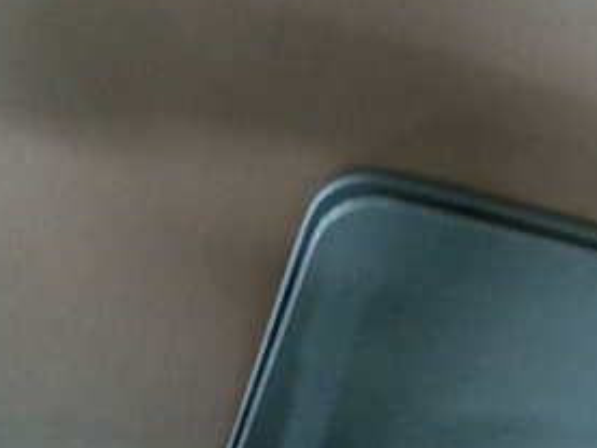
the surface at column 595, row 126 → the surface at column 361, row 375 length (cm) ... 6.2
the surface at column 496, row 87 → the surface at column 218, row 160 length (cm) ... 4.8
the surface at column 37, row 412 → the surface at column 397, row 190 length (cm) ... 8.0
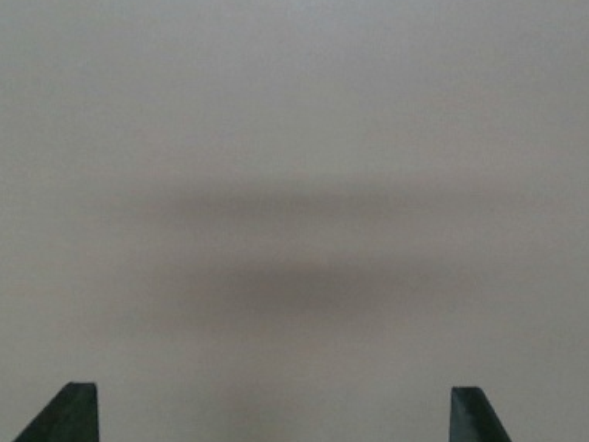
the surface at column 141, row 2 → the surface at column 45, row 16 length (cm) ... 8.8
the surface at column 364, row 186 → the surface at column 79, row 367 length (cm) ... 34.3
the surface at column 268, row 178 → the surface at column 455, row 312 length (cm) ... 22.6
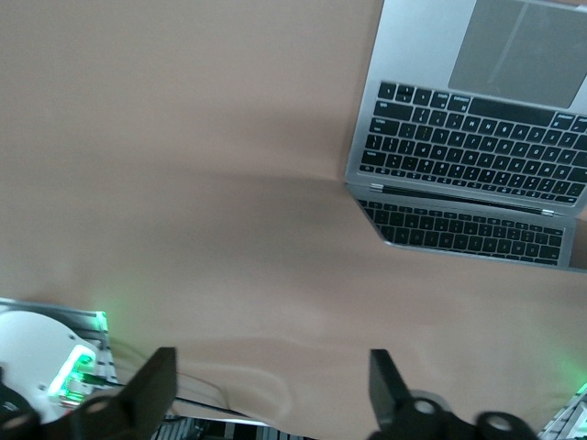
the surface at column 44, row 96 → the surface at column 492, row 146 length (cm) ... 49.7
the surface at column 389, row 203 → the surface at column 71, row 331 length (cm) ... 52.0
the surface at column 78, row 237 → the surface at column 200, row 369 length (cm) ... 29.7
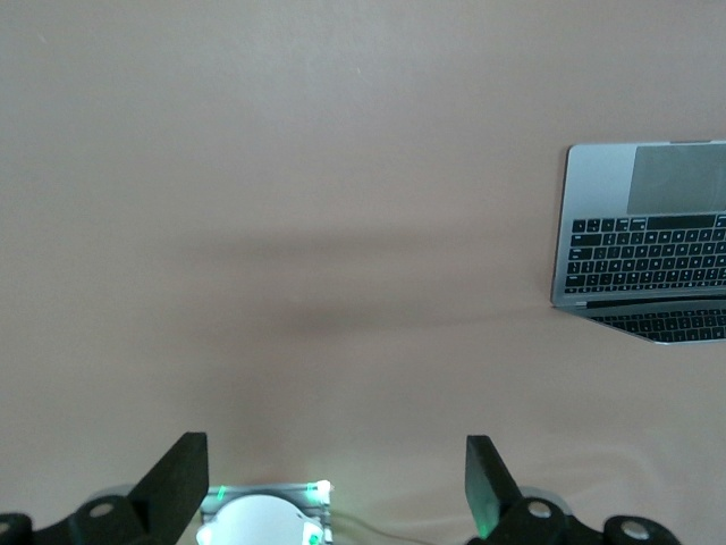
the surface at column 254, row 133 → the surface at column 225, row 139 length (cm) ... 3.4
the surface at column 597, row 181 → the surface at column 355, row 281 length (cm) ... 32.4
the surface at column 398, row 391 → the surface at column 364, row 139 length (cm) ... 34.1
